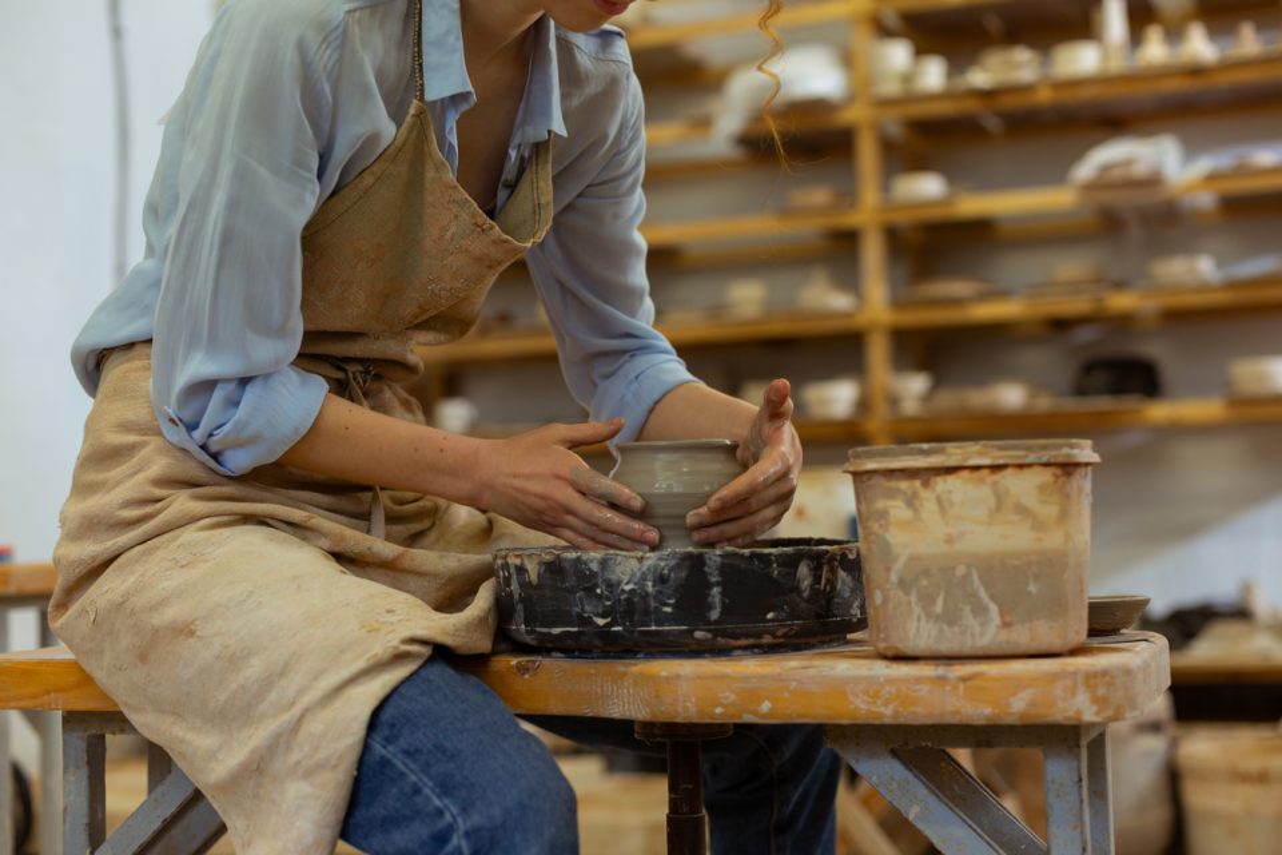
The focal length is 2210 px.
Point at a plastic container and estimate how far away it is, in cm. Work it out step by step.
Pixel: (975, 547)
Edge pixels: (863, 549), (1090, 541)
Apparent size = √((1090 − 863)² + (549 − 541)²) = 227 px
True size ≈ 19.3 cm
Distance = focal length × true size ÷ apparent size = 2210 × 19.3 ÷ 227 = 187.9 cm
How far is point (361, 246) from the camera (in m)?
2.280
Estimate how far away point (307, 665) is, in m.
1.930
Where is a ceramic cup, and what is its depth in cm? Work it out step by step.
Pixel: (675, 480)
Edge pixels: (637, 493), (737, 458)
Apparent size = √((737 − 637)² + (493 − 458)²) = 106 px
True size ≈ 10.3 cm
Distance = focal length × true size ÷ apparent size = 2210 × 10.3 ÷ 106 = 214.7 cm
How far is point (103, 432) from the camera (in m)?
2.225
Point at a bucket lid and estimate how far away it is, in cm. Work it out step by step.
Pixel: (972, 453)
Edge pixels: (847, 461), (1093, 450)
Apparent size = √((1093 − 847)² + (461 − 450)²) = 246 px
True size ≈ 20.9 cm
Distance = focal length × true size ÷ apparent size = 2210 × 20.9 ÷ 246 = 187.8 cm
